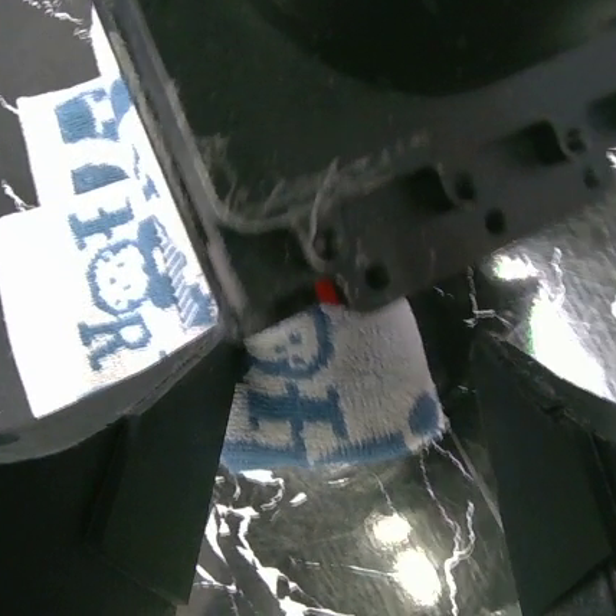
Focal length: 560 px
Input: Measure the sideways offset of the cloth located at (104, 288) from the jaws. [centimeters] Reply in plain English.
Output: The left-right offset of the cloth located at (104, 288) with respect to the end effector is 8.7 centimetres left.
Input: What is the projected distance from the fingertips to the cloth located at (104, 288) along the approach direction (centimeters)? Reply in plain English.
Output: Measured along the approach axis, the fingertips are short of the cloth located at (104, 288) by 3.9 centimetres.
